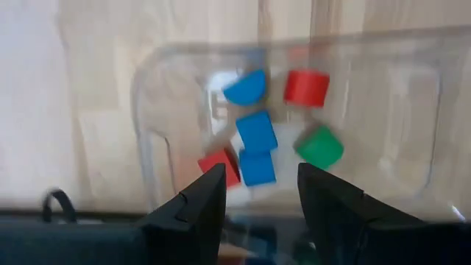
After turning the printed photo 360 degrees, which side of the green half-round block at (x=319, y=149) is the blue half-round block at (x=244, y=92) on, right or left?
Left.
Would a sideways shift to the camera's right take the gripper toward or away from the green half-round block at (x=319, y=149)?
Toward.
